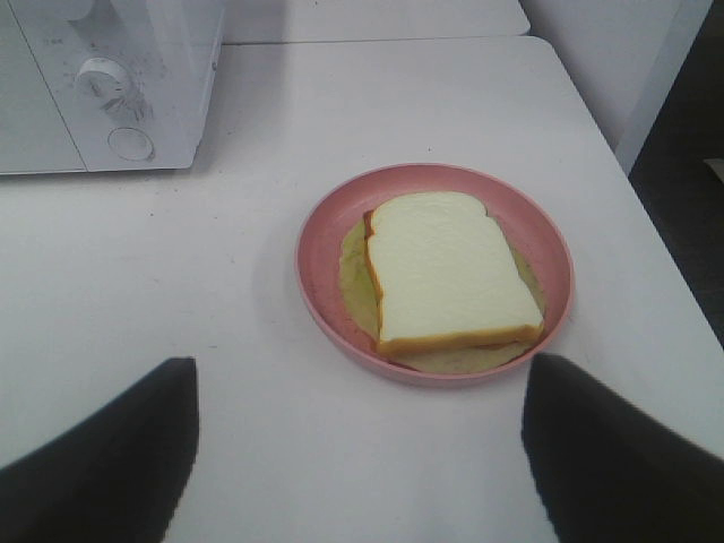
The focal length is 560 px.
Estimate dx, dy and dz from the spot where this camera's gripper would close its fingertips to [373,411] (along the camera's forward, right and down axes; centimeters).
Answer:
(24.5, 0.8, 7.4)

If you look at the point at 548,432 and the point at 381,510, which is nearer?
the point at 548,432

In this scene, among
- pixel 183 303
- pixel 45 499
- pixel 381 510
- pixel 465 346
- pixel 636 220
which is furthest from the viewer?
pixel 636 220

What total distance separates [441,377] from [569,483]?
0.260 metres

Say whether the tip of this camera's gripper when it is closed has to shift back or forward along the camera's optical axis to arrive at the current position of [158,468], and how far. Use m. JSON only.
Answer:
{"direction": "back", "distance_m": 0.023}

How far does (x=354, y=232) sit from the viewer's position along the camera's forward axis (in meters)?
0.447

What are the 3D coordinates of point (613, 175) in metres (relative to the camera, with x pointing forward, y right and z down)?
(0.523, 0.232, -0.067)

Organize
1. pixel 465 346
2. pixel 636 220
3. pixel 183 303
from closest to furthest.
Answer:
pixel 465 346
pixel 183 303
pixel 636 220

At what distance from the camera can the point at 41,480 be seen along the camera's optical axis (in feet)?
0.238

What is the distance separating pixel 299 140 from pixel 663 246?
0.339 metres

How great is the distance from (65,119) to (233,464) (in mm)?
311

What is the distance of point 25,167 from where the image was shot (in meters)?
0.499

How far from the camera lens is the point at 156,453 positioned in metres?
0.096

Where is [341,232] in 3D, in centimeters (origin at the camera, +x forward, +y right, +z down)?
(46.4, -1.7, -1.4)

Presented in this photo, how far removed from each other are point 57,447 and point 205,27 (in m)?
0.565

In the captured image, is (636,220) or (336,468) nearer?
(336,468)

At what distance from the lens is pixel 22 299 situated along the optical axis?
0.430m

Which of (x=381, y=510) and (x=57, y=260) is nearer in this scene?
(x=381, y=510)

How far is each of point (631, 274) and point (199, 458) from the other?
34.3 centimetres

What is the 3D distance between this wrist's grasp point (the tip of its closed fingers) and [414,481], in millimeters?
242

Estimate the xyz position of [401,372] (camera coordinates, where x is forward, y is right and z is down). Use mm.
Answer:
(360, 25, 79)

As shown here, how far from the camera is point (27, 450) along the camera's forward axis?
13.89 inches

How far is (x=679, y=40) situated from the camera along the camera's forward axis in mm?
501

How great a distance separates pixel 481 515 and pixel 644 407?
0.133 metres

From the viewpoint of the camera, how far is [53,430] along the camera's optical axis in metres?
0.362

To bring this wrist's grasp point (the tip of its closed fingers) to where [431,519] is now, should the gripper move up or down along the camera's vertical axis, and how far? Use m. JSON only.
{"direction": "down", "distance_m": 0.122}

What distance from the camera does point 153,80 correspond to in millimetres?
443
